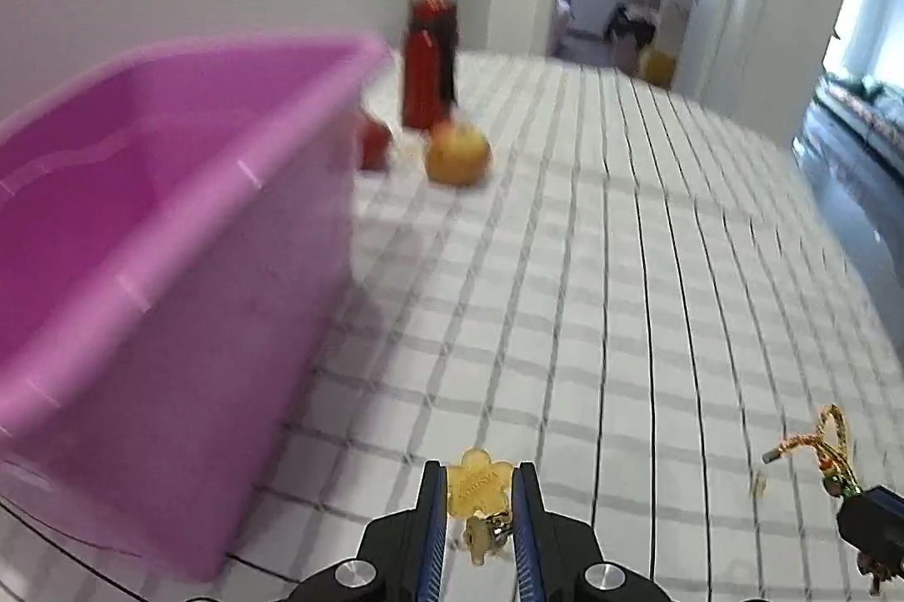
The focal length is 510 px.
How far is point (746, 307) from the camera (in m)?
0.454
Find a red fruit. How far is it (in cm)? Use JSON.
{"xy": [373, 143], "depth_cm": 51.2}
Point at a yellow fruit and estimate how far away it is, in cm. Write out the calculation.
Location: (459, 151)
Edges: (424, 148), (491, 162)
Size in the image = √((491 − 424)² + (162 − 148)²) = 68 px
Real size ≈ 7.2 cm
Depth = focal length × real size ÷ size in the image = 510 × 7.2 ÷ 68 = 54.0 cm
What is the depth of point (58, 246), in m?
0.283
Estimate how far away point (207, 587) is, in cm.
22.7
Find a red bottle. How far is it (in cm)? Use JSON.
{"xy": [427, 64], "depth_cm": 57.4}
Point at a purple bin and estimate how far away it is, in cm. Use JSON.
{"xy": [88, 260], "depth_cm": 32.0}
